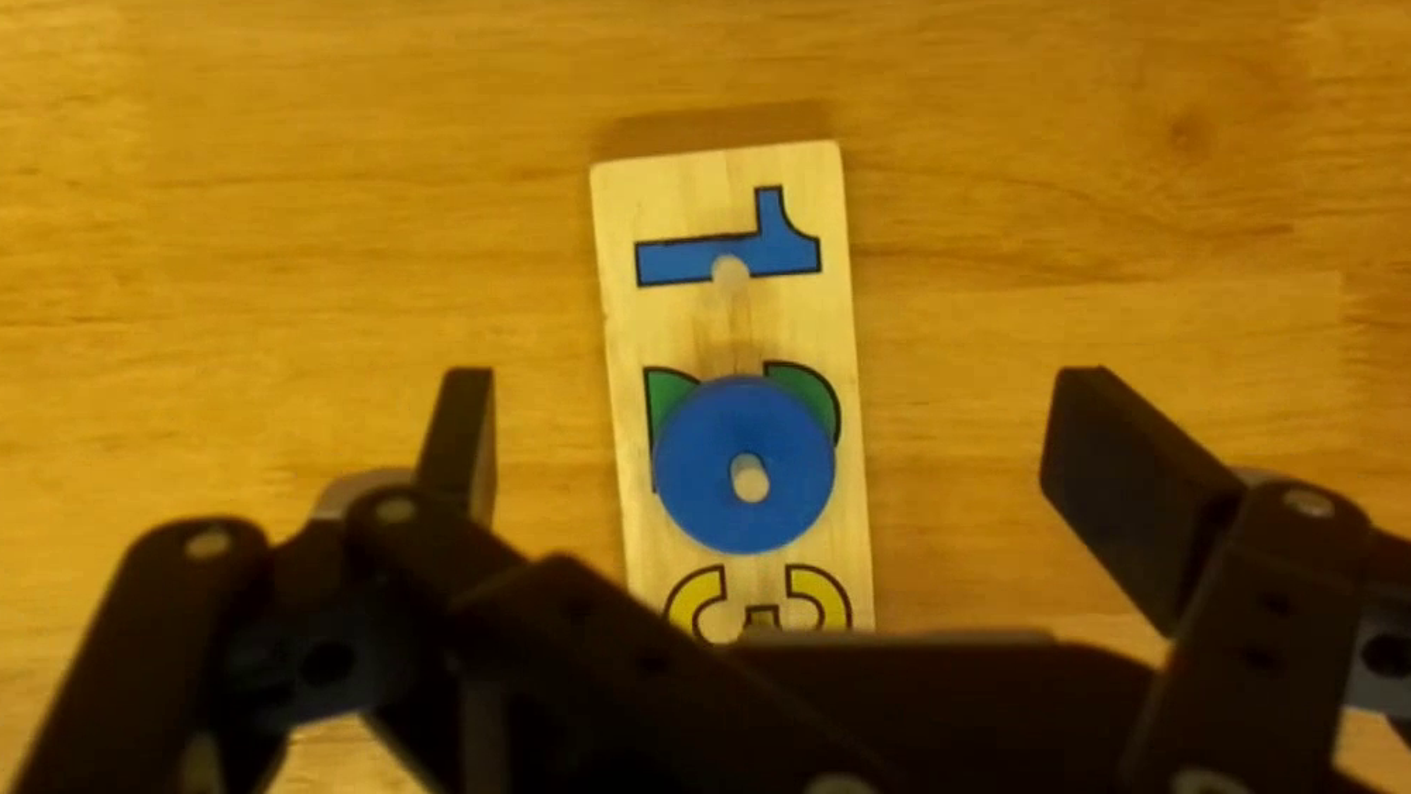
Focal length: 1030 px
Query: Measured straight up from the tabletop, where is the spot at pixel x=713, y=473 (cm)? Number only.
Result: 1.6
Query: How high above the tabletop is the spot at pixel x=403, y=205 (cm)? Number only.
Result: 0.0
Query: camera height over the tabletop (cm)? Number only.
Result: 23.9
